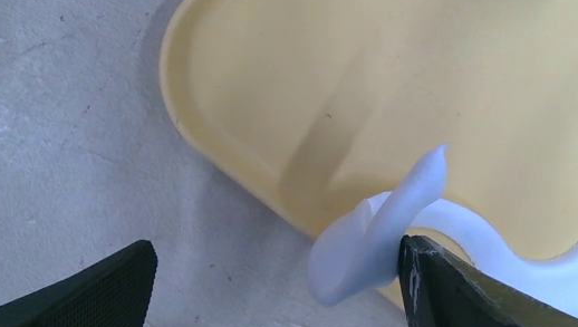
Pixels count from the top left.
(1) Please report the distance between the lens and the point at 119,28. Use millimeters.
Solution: It's roughly 164 mm from the lens.
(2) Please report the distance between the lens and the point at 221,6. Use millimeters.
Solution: It's roughly 165 mm from the lens.
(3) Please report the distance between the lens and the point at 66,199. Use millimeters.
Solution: It's roughly 176 mm from the lens.
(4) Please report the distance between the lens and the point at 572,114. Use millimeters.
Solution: It's roughly 189 mm from the lens.
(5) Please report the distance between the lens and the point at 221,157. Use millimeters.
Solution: It's roughly 175 mm from the lens.
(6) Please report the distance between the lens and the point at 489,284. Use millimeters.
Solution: It's roughly 108 mm from the lens.
